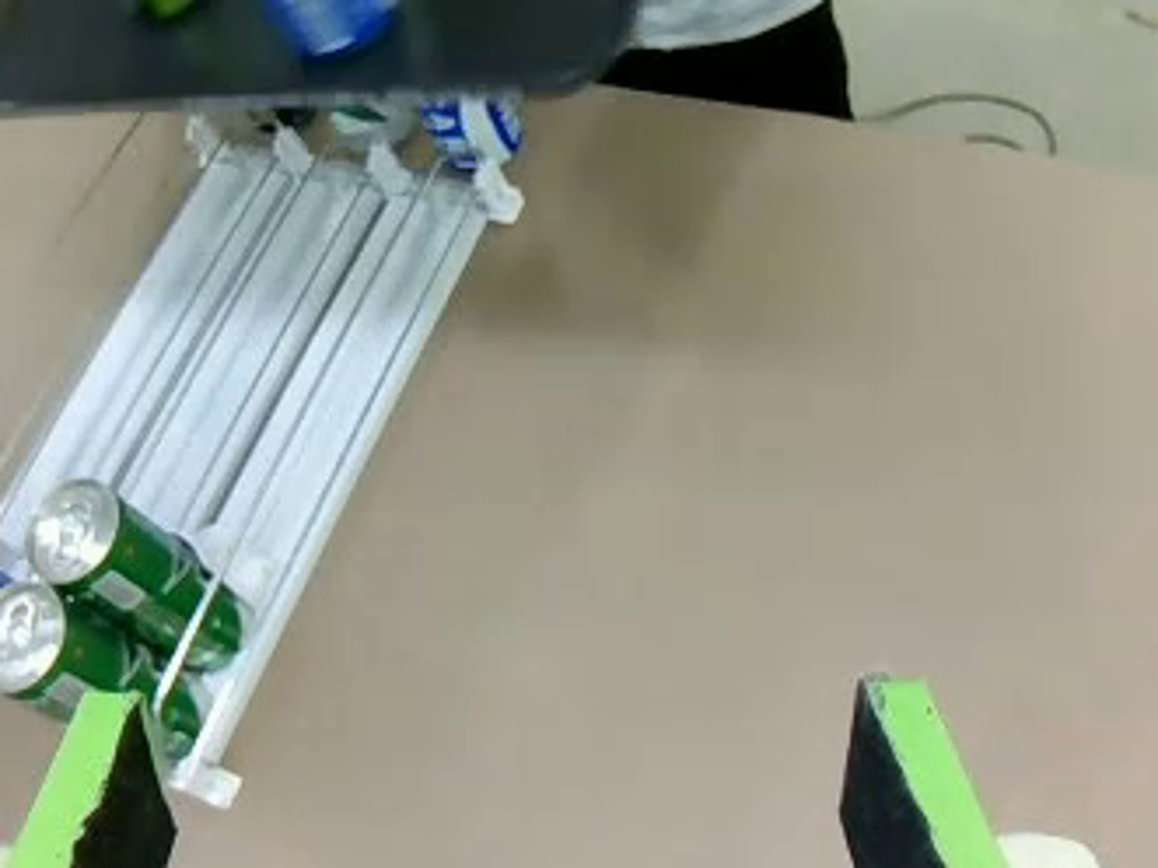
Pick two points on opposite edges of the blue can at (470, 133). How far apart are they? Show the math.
Physical size ≈ 5.2 cm
Endpoints: (432, 133), (519, 133)
Size in pixels = 519 − 432 = 87 px
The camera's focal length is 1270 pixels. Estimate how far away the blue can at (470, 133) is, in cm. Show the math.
Distance from the camera = focal length × physical size / size in pixels = 1270 × 5.2 / 87 = 75.9 cm
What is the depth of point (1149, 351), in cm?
58.2
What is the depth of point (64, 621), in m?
0.508
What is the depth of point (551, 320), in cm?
69.2
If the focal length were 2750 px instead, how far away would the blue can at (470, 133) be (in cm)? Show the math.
Distance from the camera = focal length × physical size / size in pixels = 2750 × 5.2 / 87 = 164.4 cm
